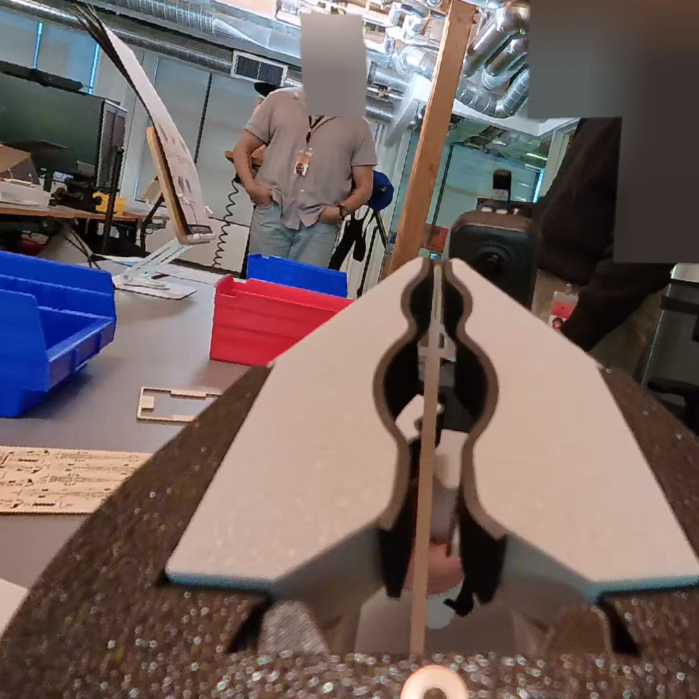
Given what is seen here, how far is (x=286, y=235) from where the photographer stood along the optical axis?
2.819m

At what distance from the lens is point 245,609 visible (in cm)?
6.6

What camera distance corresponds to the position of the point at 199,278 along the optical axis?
1.598 metres

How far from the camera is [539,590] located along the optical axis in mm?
67

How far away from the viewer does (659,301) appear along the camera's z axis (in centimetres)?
133.3

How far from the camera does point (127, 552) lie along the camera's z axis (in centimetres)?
7.3

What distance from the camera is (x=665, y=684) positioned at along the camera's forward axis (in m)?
0.049

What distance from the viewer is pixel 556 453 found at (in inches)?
3.03

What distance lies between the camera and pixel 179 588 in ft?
0.227
